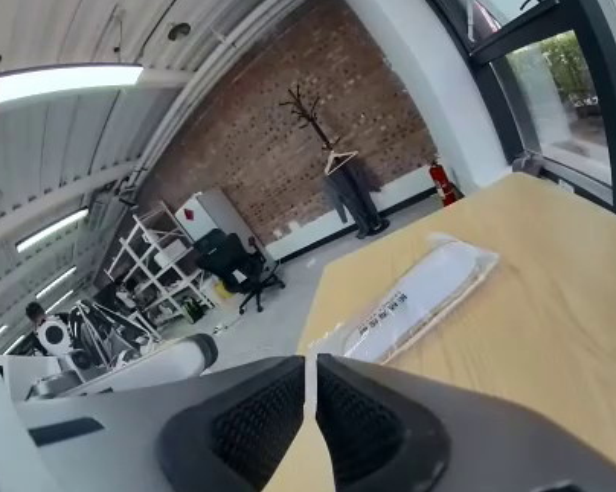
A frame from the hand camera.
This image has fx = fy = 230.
I need to know: is the bag at <409, 300> over 0.4 meters from the camera? no
What depth does the camera see point <313, 241> at? 3.25 meters
In this picture, how far from the camera is point <365, 323>? 0.37 meters
Please estimate how far point <118, 118> lies from the bag at <409, 300>. 3.58 meters
From the camera, how far is point <145, 293>? 4.45 meters
Depth to point <118, 118>, please. 2.21 meters
